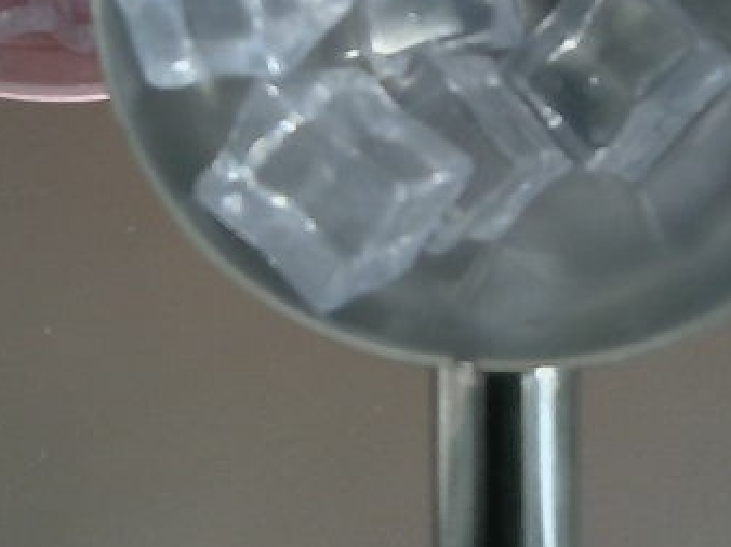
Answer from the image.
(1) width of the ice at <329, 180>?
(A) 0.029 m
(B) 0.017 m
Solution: A
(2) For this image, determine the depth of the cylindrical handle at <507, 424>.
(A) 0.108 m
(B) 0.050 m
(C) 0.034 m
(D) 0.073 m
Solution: A
